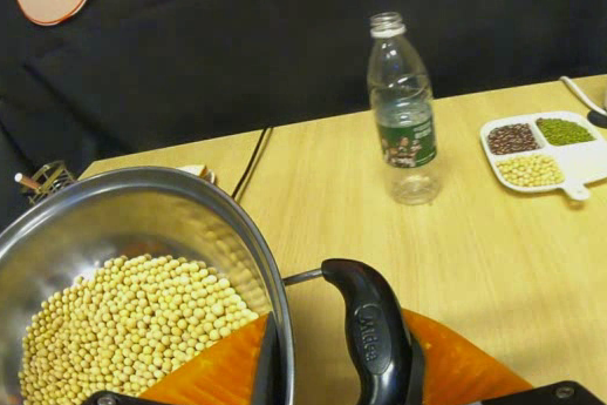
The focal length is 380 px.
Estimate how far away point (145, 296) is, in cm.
20.7
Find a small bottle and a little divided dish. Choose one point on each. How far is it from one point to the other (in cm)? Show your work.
Small bottle: at (396, 68), depth ≈ 33.9 cm
Little divided dish: at (557, 154), depth ≈ 39.3 cm
Difference in the image plane ≈ 23.1 cm
Depth difference = 39.3 − 33.9 = 5.4 cm
Straight-line distance = √(difference in the image plane² + depth difference²) = √(23.1² + 5.4²) = 23.7 cm
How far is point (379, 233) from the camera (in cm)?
39.0
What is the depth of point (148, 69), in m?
0.694
